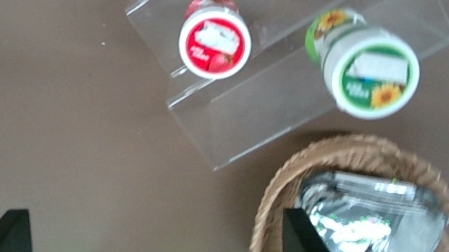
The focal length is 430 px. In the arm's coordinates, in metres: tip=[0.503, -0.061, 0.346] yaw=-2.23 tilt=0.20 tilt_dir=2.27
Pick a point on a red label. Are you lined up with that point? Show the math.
Red label: at (216, 41)
Spot straight below the gripper: (183, 56)
Offset right in the image ~ 0.024 m
Offset up in the image ~ 0.011 m
Image right, in the arm's axes = (cos(yaw), sin(yaw)) = (cos(-2.23), sin(-2.23)) = (-0.612, -0.790)
Image up, in the arm's axes = (-sin(yaw), cos(yaw)) = (0.790, -0.612)
Move = offset right * image right + offset up * image up = 0.024 * (-0.612, -0.790) + 0.011 * (0.790, -0.612) = (-0.006, -0.026) m
New position = tip + move = (0.503, -0.061) + (-0.006, -0.026) = (0.497, -0.087) m
Distance to move = sqrt((-0.006)**2 + (-0.026)**2) = 0.027 m
Lined up (within 0.02 m)? 0.027 >= 0.02, so no
